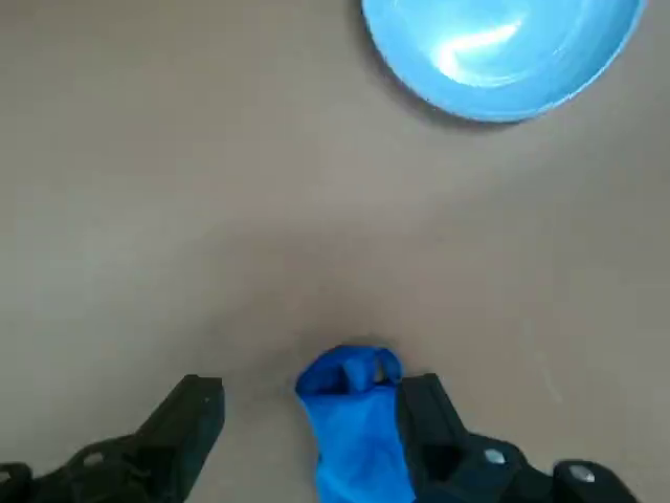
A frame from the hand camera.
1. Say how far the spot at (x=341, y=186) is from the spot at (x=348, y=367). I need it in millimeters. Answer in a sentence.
As the crow flies, the spot at (x=341, y=186) to the spot at (x=348, y=367) is 140 millimeters.
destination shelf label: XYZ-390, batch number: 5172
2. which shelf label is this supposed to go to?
it should go to the shelf labelled XYZ-390.
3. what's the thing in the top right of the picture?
a shiny blue plate or dish
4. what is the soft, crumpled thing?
a piece of blue cloth
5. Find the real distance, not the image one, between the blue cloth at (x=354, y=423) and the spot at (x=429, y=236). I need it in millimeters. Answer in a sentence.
The real-world distance between the blue cloth at (x=354, y=423) and the spot at (x=429, y=236) is approximately 155 millimeters.
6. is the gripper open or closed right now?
the gripper is open, with a wide gap between its fingers.
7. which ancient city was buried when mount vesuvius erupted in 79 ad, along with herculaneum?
pompeii was buried in that eruption.
